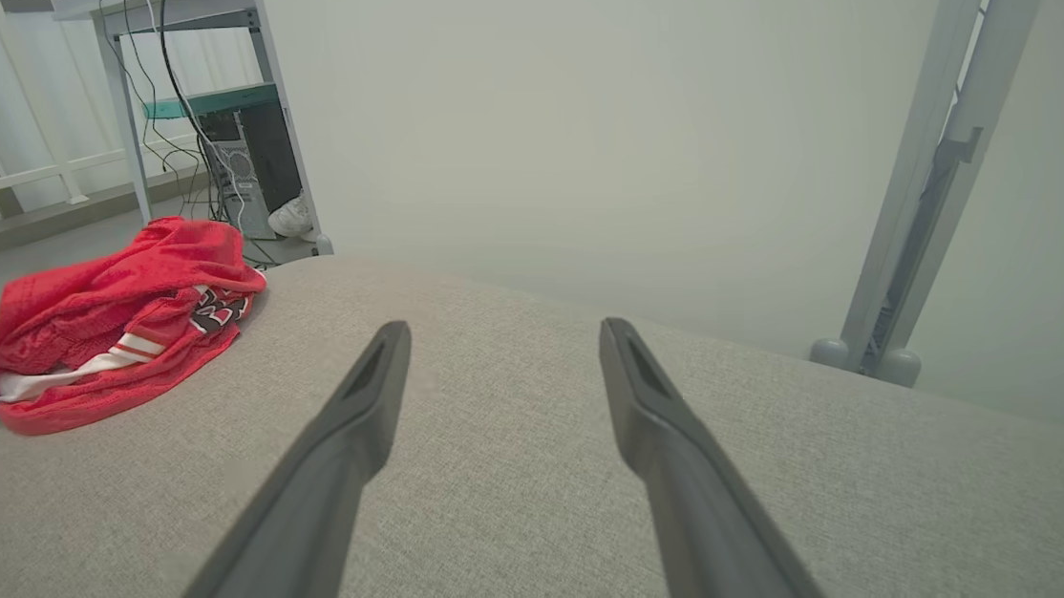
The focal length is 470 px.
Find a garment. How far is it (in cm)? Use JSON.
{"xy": [112, 326], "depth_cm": 35.5}
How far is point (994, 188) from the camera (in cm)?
45.2
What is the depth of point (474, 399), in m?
0.326
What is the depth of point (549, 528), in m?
0.237
